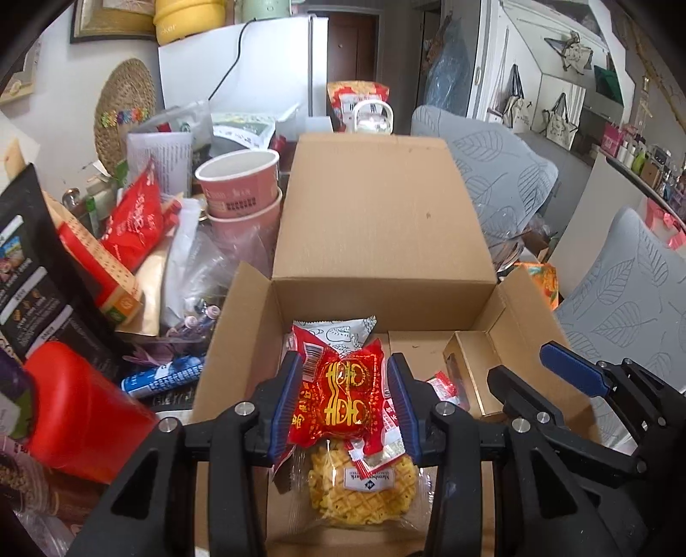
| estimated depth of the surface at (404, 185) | 292mm |
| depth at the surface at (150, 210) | 253mm |
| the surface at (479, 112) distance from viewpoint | 1243mm |
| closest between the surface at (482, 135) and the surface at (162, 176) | The surface at (162, 176) |
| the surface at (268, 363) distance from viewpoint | 218mm |
